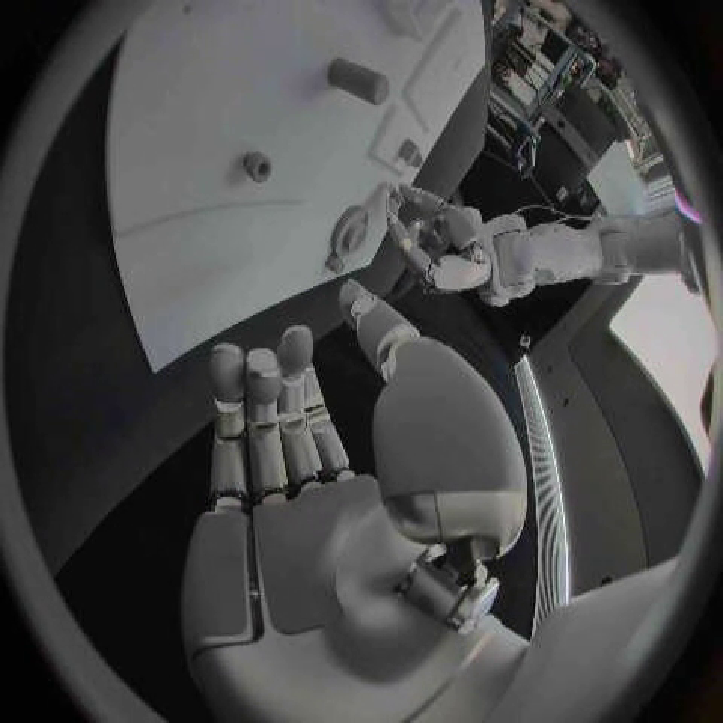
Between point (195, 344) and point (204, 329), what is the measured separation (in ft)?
0.049

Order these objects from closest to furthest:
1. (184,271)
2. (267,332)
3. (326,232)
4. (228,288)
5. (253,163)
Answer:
(253,163) < (184,271) < (228,288) < (326,232) < (267,332)

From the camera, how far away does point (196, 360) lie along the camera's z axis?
0.585ft

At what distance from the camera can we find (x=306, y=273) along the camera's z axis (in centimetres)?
23.8

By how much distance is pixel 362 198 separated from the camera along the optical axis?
22.1 cm

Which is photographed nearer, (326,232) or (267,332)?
(326,232)

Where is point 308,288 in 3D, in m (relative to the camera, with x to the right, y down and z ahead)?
(-0.064, -0.079, 0.265)

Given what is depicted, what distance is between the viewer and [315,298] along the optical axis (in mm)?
326

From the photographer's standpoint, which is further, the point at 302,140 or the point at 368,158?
the point at 368,158

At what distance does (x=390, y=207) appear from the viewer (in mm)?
259

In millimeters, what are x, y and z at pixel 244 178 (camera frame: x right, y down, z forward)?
(-66, -88, 92)

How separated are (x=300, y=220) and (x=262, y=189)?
0.058 meters

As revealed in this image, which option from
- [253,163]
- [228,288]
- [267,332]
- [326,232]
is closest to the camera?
[253,163]

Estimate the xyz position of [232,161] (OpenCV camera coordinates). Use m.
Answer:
(-0.067, -0.088, 0.079)

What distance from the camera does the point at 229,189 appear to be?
0.090 m

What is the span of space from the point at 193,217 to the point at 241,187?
3.3cm

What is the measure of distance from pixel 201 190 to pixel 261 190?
45mm

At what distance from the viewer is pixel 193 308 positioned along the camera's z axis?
12.7 centimetres

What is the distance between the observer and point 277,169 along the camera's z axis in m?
0.108

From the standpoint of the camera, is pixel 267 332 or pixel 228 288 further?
pixel 267 332

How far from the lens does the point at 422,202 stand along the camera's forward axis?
25.4cm

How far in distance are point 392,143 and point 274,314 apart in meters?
0.224

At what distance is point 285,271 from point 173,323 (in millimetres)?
119
